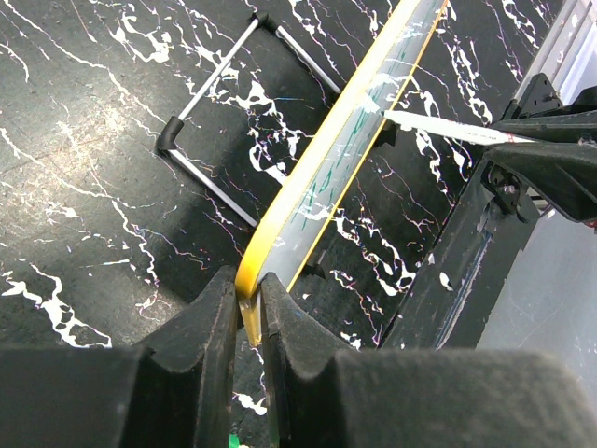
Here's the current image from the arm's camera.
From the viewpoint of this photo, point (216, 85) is 12.3 inches away.
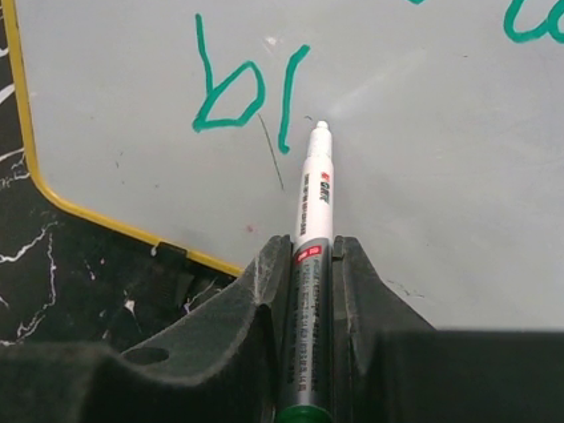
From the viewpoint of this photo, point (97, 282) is 11.8 inches away.
